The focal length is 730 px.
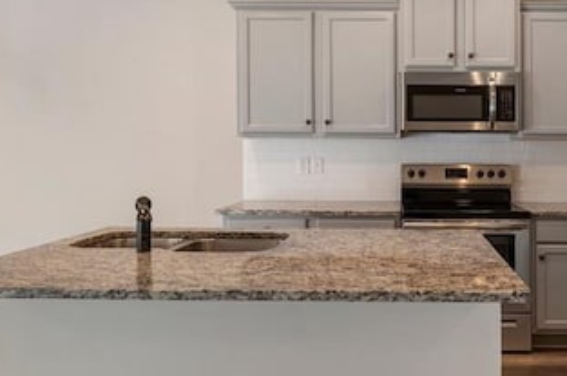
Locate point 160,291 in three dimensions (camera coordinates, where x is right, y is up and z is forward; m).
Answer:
(-0.30, -0.26, 1.90)

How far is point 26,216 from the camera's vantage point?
221 inches

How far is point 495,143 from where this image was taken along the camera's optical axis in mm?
4965

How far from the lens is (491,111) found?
15.1 feet

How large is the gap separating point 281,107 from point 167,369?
111 inches

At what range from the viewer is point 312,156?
17.0 feet

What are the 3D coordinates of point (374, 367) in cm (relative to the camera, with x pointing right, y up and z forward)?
(28, -55, 221)

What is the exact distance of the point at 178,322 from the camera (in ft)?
7.52

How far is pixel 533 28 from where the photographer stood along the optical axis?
4.63 metres

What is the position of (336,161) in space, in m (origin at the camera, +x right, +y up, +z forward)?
(0.37, 0.18, 5.17)

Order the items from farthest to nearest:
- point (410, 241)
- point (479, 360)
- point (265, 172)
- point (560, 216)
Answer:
point (265, 172) > point (560, 216) > point (410, 241) > point (479, 360)

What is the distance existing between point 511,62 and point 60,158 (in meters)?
3.24

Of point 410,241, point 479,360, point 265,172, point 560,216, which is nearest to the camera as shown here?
point 479,360

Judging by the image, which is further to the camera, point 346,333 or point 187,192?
point 187,192

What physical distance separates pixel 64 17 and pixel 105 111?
0.72 metres

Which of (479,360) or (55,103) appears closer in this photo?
(479,360)

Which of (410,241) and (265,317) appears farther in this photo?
(410,241)

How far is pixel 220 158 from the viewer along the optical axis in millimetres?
5353

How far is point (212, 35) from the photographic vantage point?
5.38 metres

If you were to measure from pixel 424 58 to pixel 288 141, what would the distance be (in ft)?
3.80

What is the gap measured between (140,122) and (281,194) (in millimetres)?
1143

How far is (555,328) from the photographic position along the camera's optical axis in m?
4.34

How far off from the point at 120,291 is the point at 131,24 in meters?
3.88
